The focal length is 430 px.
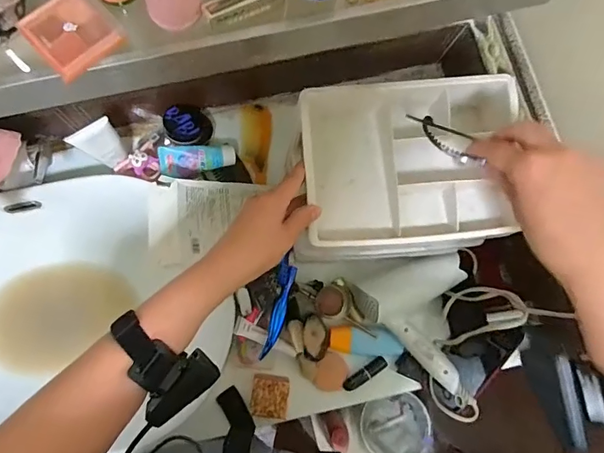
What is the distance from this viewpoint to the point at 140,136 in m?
0.698

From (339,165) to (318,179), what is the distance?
2.9 cm

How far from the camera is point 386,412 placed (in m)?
1.344

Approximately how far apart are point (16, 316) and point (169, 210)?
0.306 metres

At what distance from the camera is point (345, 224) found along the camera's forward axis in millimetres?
518

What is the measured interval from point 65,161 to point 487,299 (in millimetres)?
682

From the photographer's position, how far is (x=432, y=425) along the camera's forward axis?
125.9 centimetres

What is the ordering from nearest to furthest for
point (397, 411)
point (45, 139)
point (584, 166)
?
point (584, 166) < point (45, 139) < point (397, 411)

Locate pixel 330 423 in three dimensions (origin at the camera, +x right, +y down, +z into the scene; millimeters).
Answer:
(72, 539, 1247)

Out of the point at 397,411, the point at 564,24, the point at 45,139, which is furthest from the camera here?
the point at 397,411

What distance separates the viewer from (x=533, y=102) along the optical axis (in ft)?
1.872

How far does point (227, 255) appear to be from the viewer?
38.1cm

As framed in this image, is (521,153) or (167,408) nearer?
(521,153)

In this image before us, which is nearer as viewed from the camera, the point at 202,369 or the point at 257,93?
the point at 202,369

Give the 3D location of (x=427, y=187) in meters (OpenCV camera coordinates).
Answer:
(0.137, -0.045, 0.500)

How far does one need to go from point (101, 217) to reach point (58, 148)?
5.22 inches

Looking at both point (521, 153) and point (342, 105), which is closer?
point (521, 153)

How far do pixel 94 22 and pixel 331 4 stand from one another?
0.199 metres

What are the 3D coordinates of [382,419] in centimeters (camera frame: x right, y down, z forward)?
(22.7, 56.2, 134.4)

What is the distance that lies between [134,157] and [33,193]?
162 millimetres

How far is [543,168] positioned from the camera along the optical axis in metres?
0.338

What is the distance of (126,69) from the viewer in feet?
1.970

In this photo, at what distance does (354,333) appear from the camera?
675 millimetres
